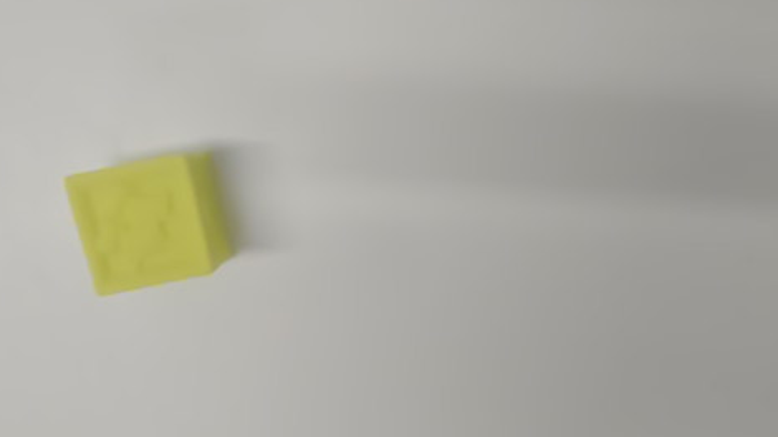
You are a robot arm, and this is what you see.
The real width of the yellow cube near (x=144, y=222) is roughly 7.3 centimetres.
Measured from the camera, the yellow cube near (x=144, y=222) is 37.3 centimetres away.
